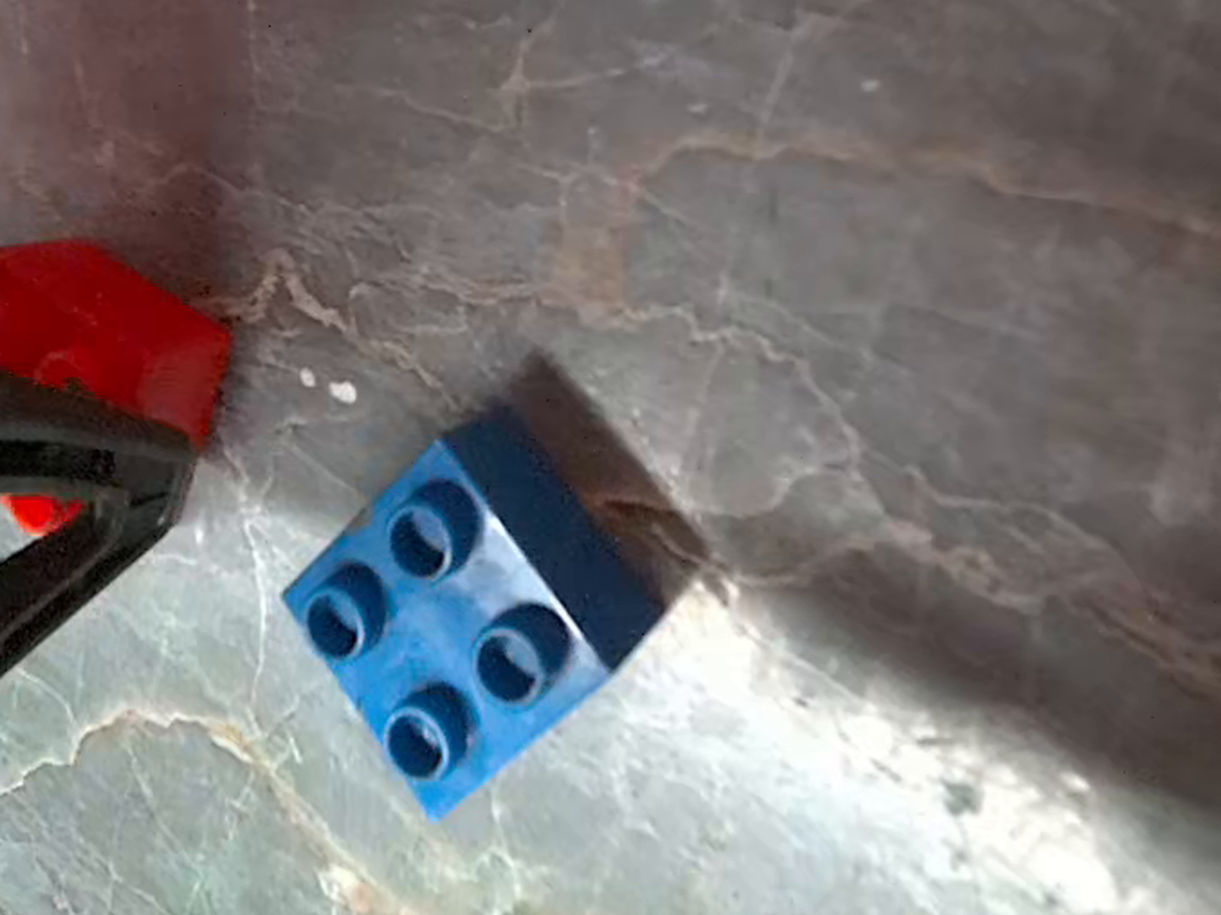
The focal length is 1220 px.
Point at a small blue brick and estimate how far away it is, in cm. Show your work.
Location: (477, 607)
Opposite edges: (350, 698), (587, 514)
Span in the image = √((587 - 350)² + (698 - 514)²) = 300 px
Physical span ≈ 3.5 cm
Depth = focal length · physical span / span in the image = 1220 · 3.5 / 300 = 14.2 cm
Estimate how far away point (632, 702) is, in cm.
15.3
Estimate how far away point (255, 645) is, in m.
0.180
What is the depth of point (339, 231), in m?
0.165
